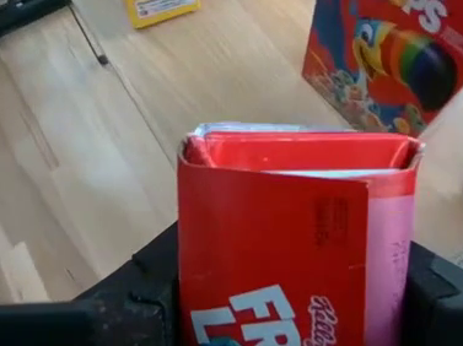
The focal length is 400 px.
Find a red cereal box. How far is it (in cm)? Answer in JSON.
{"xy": [297, 195], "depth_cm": 6.0}
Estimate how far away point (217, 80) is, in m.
0.230
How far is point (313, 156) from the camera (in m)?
0.067
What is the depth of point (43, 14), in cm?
43.7
